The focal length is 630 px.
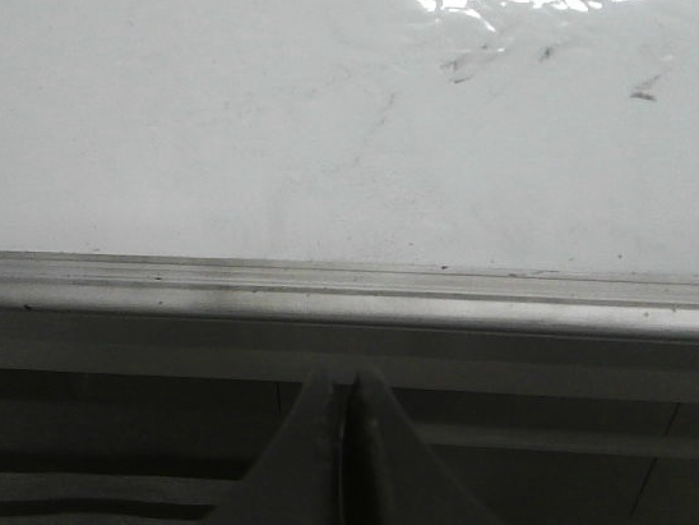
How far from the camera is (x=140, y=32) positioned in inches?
8.66

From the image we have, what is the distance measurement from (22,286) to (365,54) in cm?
13.5

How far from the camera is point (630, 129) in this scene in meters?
0.206

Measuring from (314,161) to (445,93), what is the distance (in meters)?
0.050

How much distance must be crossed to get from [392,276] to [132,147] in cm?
10.1

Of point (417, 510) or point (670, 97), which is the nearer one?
point (417, 510)

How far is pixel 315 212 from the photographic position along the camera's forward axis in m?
0.212

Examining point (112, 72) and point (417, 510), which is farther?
point (112, 72)

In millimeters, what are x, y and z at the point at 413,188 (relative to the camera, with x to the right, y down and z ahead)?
(22, -25, 210)

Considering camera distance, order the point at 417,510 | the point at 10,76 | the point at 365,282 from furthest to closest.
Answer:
the point at 10,76, the point at 365,282, the point at 417,510

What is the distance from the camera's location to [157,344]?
0.669 ft

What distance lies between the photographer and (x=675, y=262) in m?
0.202

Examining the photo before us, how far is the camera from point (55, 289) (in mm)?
197

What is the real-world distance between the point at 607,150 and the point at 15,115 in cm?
20.3

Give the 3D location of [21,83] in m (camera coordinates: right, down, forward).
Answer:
(-0.116, -0.063, 0.221)

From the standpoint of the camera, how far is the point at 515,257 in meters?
0.206

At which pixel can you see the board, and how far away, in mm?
[496, 63], 211 mm

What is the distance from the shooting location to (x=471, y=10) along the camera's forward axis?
21.3 cm
